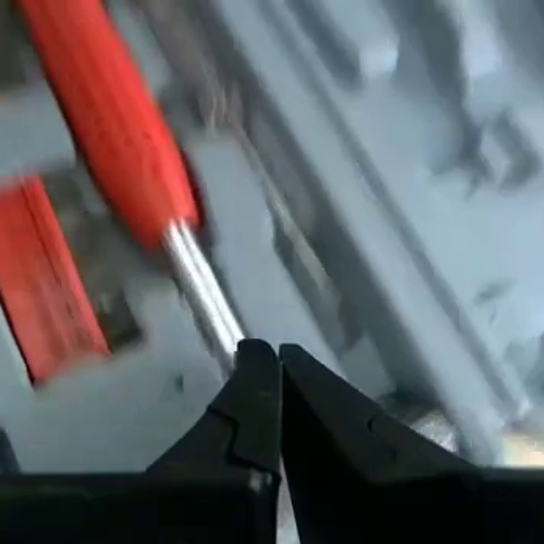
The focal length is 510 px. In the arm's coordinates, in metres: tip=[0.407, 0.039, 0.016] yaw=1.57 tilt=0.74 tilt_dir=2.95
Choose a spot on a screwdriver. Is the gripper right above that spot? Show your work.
Screwdriver: pixel (201, 306)
Going straight down, the gripper lands at: (269, 377)
Offset right in the image: about -0.017 m
Offset up in the image: about 0.015 m
Image right, in the arm's axes = (cos(yaw), sin(yaw)) = (cos(1.57), sin(1.57)) = (0.001, 1.000)
Image up, in the arm's axes = (-sin(yaw), cos(yaw)) = (-1.000, 0.001)
Move = offset right * image right + offset up * image up = -0.017 * (0.001, 1.000) + 0.015 * (-1.000, 0.001) = (-0.015, -0.017) m
New position = tip + move = (0.407, 0.039) + (-0.015, -0.017) = (0.392, 0.022) m
Length of the move = sqrt((-0.015)^2 + (-0.017)^2) = 0.023 m
Lined up (within 0.02 m)? 0.023 >= 0.02, so no
